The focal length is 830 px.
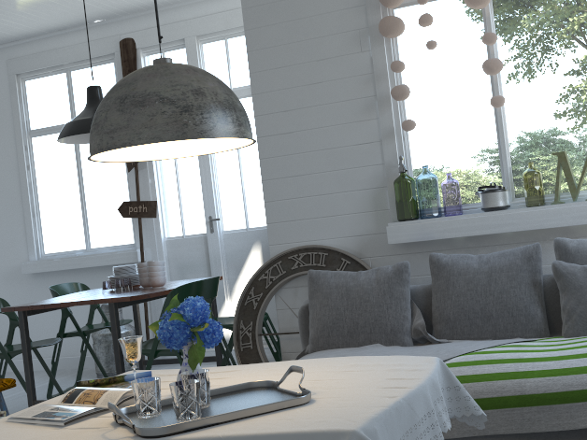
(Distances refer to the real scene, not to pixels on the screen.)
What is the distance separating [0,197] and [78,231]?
107 cm

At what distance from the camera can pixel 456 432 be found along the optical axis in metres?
3.79

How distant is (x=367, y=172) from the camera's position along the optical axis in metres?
5.41

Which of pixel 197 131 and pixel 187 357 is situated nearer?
pixel 197 131

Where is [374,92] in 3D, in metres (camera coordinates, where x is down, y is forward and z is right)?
(-0.83, 5.38, 0.52)

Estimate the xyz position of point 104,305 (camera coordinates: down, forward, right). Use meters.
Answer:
(0.86, 8.20, -1.89)

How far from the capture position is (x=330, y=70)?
5473mm

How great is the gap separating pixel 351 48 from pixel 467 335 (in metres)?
2.02

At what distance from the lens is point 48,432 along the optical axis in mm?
2597

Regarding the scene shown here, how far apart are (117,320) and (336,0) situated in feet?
8.55

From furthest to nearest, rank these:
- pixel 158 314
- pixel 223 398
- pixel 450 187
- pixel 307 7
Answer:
1. pixel 450 187
2. pixel 158 314
3. pixel 307 7
4. pixel 223 398

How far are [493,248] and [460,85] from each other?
3.42ft

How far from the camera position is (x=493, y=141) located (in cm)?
520

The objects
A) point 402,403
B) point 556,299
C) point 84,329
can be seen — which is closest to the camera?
point 402,403

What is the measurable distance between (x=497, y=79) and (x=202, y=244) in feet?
13.6

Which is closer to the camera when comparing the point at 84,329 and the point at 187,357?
the point at 187,357

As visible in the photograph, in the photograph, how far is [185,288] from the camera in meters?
5.31

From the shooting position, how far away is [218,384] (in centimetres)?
312

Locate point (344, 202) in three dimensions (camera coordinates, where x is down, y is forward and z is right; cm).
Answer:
(-12, 547, 33)

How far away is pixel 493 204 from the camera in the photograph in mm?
5005

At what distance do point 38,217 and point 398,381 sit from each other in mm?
7137

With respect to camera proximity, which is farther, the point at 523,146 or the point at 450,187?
the point at 450,187

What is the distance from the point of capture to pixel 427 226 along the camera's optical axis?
512 cm
